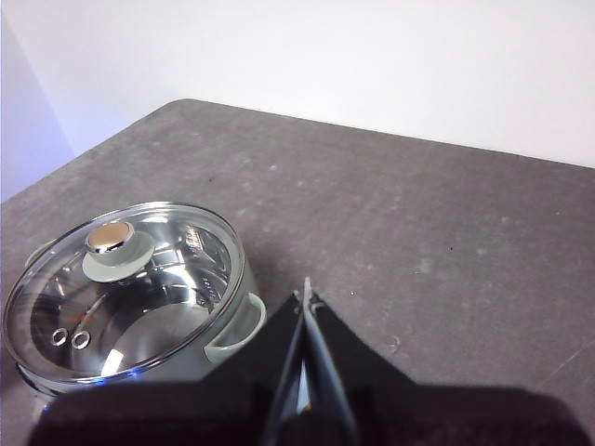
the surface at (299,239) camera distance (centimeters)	65
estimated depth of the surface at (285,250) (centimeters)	63
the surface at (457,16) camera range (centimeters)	68
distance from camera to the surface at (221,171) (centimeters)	81
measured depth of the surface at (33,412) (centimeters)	47
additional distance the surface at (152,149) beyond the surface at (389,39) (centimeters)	14
